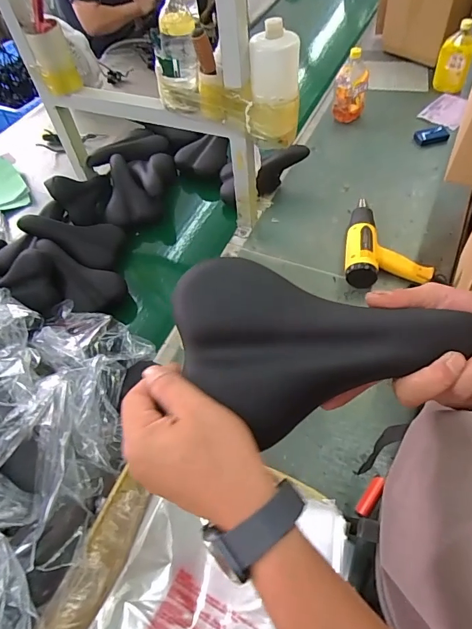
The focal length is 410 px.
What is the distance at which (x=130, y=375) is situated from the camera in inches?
32.60

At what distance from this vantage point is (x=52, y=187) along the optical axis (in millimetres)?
1120

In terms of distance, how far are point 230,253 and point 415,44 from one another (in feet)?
3.629

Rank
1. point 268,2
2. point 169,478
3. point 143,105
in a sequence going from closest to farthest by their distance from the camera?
point 169,478
point 143,105
point 268,2

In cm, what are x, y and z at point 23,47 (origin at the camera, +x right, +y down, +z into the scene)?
(-50.2, -63.1, 97.9)

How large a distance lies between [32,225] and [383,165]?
3.192ft

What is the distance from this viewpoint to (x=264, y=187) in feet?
3.844

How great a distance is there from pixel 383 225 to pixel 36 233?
87.8 cm

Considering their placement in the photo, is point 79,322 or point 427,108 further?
point 427,108

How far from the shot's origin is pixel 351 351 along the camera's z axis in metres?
0.322

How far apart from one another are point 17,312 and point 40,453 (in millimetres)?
367

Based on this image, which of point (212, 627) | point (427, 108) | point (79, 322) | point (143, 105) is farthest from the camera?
point (427, 108)

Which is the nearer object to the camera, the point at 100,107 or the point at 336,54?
the point at 100,107

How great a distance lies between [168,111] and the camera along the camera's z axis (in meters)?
0.921

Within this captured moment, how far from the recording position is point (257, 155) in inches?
39.88

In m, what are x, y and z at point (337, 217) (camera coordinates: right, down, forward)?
(0.269, -0.258, 1.095)

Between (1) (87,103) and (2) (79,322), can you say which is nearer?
(2) (79,322)

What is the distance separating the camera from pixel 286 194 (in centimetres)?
115.6

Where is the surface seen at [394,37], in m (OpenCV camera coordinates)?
(0.564, -0.985, 1.470)

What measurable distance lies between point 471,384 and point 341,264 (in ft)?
2.343

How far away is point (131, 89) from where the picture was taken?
170.8cm

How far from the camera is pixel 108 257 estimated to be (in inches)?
42.09

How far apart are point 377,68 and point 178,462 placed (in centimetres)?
165.2
